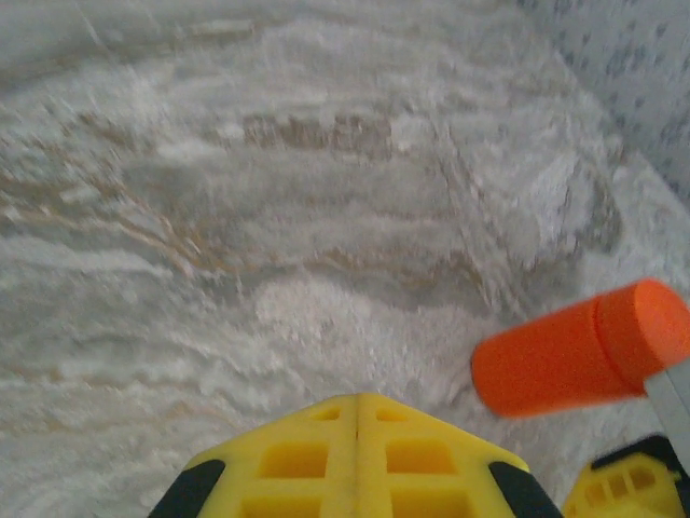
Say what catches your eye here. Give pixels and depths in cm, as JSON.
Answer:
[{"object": "opaque orange bottle", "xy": [577, 350], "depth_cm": 20.5}]

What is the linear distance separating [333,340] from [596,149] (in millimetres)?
417

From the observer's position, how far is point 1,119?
8.05 inches

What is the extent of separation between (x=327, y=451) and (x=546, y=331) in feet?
0.624

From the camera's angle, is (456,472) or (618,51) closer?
(456,472)

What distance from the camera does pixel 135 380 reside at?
183mm

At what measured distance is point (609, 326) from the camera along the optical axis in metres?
0.190

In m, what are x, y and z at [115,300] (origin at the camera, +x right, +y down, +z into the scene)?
(-0.108, 0.019, 0.193)

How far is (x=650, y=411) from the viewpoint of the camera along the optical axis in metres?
0.328

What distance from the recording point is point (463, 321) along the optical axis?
28.2 cm

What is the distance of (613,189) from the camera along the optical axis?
0.459 metres

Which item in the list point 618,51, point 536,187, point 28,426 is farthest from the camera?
point 618,51

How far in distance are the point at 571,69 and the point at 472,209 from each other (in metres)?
0.422

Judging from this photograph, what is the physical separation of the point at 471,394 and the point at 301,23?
12.08 inches

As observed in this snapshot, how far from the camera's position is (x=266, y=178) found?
0.260 m

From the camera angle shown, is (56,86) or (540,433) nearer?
(56,86)

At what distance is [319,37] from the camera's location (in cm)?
34.2

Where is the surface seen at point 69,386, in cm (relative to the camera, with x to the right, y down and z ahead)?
(-11.5, 5.2, 17.2)
